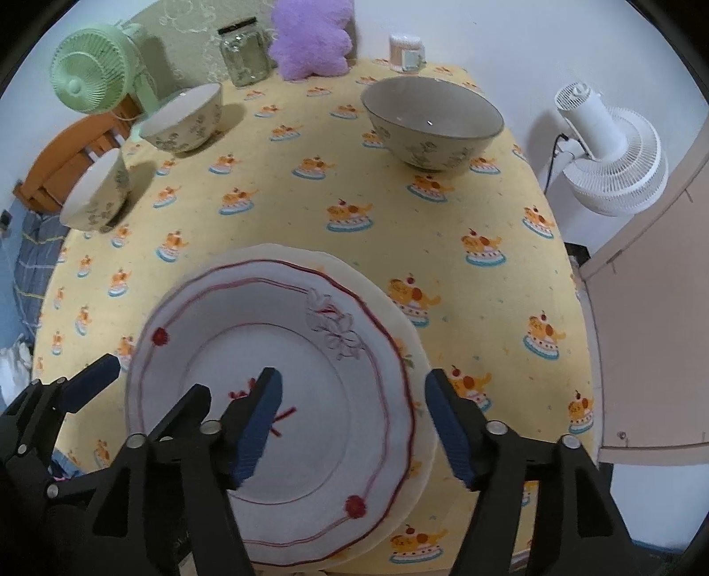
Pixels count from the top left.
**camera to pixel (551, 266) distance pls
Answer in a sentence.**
The estimated depth of pixel (551, 266) from the camera is 19.6 centimeters.

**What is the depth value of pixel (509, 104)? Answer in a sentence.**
Pixel (509, 104) lies at roughly 42.2 centimeters from the camera.

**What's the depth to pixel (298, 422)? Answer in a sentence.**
The camera is separated from pixel (298, 422) by 14.6 centimeters.

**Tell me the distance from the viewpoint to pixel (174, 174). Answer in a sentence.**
Along the camera's viewing axis, pixel (174, 174) is 27.3 centimeters out.

